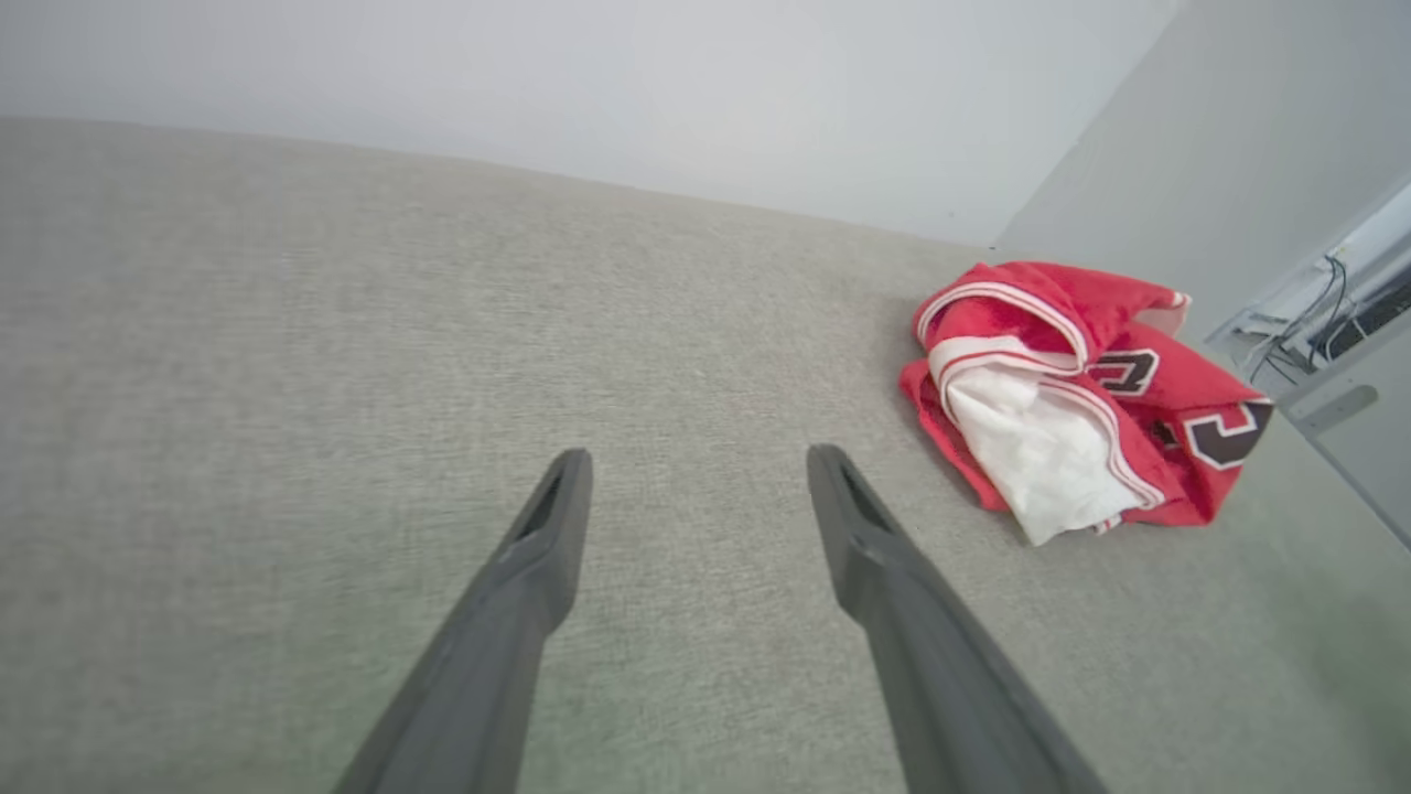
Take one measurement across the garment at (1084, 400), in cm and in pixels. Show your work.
True size ≈ 16.6 cm
Edges: (979, 265), (1181, 524)
Apparent size = √((1181 - 979)² + (524 - 265)²) = 328 px
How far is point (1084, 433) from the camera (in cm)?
22.9
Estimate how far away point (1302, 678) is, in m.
0.251
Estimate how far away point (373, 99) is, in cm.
39.5
